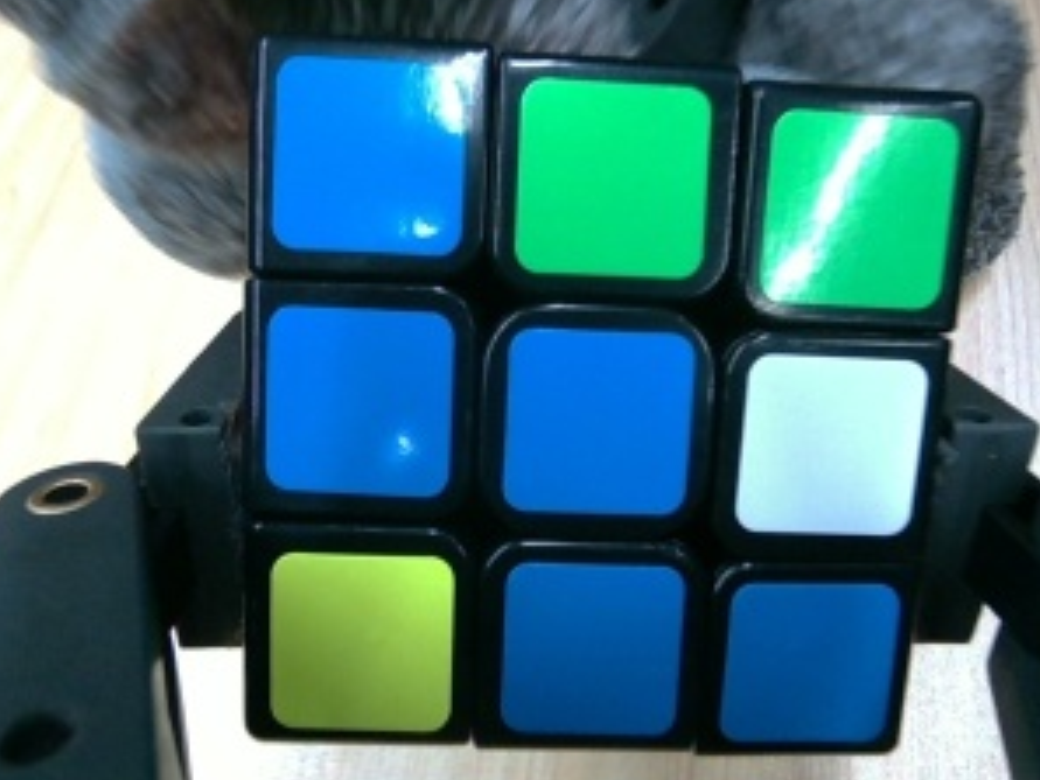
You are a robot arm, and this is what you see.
Depth reading at the cube at (618, 127) in centimetres?
=> ~6.2cm.
open gripper how much for the cube at (618, 127) in centimetres?
=> ~1.9cm.
